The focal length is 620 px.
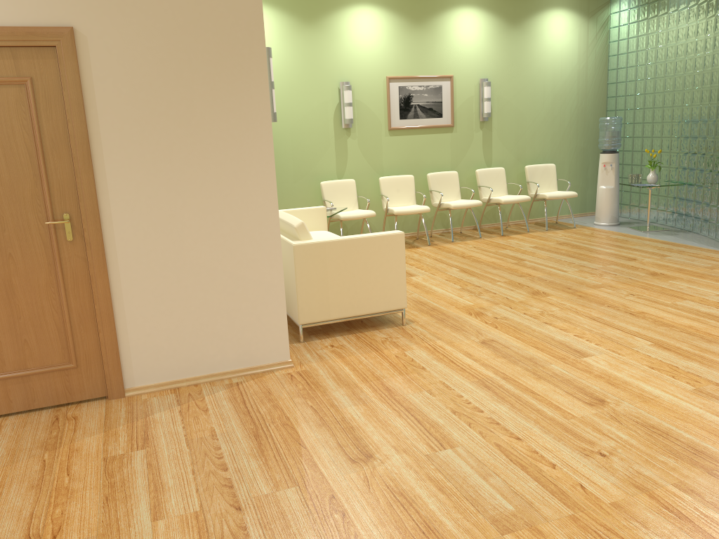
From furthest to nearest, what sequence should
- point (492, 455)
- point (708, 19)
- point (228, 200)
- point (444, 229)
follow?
point (444, 229) > point (708, 19) > point (228, 200) > point (492, 455)

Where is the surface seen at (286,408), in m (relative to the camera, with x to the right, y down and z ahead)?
(-0.41, 0.78, 3.51)

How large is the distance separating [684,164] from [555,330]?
4876 millimetres

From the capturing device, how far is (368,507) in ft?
8.37

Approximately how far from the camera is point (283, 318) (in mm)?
4047

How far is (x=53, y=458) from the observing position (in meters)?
3.08

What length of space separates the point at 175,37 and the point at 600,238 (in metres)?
6.11

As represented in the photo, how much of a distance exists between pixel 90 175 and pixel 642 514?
10.4ft

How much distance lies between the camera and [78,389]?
369 centimetres

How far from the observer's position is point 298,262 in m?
4.46

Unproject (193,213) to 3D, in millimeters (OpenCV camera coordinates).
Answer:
(-993, -334, 3722)

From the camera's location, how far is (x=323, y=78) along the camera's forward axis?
26.1 ft

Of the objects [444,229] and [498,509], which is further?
[444,229]

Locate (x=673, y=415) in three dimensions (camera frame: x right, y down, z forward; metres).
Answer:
(1.61, 0.75, 3.21)

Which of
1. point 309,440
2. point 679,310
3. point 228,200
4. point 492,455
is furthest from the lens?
point 679,310

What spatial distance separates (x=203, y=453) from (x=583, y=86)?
8376 millimetres

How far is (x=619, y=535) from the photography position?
7.56 ft

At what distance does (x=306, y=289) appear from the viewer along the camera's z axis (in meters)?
4.52

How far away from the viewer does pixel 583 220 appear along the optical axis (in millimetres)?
9470

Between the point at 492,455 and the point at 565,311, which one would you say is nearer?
the point at 492,455

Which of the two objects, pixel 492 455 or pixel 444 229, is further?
pixel 444 229

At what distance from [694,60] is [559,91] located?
191cm

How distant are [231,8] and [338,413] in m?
2.38
